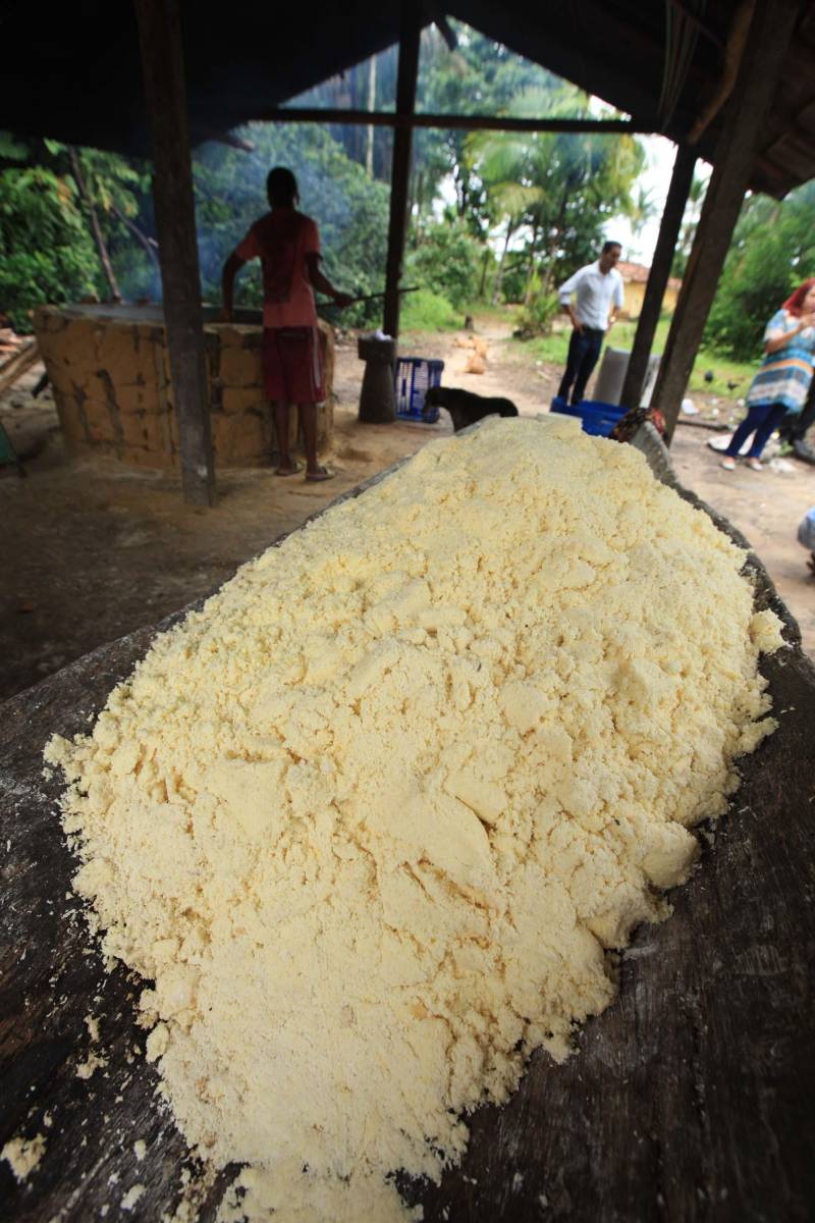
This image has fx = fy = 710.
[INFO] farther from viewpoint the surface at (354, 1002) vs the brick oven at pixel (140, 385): brick oven at pixel (140, 385)
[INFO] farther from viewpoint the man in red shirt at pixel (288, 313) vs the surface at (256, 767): man in red shirt at pixel (288, 313)
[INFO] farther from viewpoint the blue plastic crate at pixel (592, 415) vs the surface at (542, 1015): blue plastic crate at pixel (592, 415)
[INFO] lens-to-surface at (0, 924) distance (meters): 1.56
